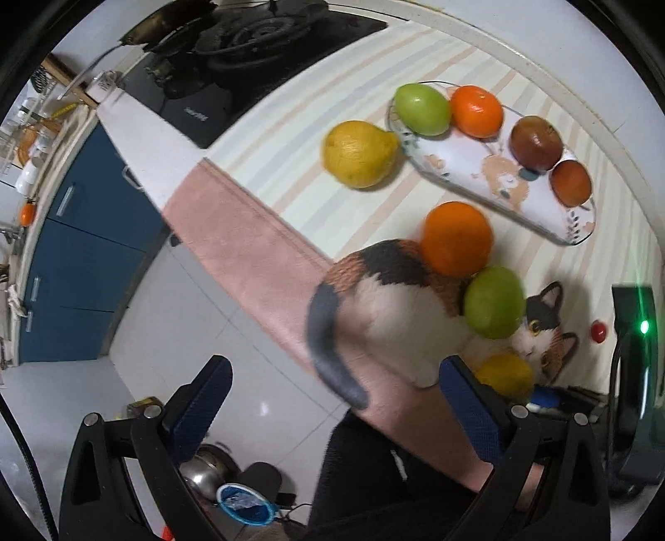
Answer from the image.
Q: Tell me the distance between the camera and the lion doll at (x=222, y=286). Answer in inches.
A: Lion doll not visible.
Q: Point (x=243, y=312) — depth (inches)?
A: 41.0 inches.
